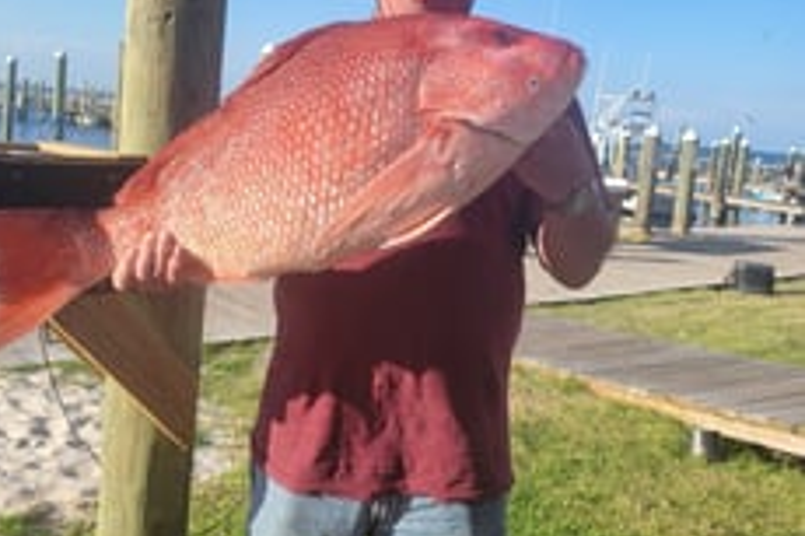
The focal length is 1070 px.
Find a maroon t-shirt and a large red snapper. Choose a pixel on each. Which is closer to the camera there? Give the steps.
Maroon t-shirt: at (404, 362), depth ≈ 191.6 cm
Large red snapper: at (302, 162), depth ≈ 157.3 cm
Comparison: 157.3 < 191.6
Answer: large red snapper
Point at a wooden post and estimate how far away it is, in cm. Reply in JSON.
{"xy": [148, 124], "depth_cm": 239.4}
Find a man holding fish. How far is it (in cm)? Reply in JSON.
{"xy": [400, 397], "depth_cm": 192.5}
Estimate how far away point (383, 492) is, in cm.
194.1
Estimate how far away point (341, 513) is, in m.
1.964
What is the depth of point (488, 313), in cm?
190.6
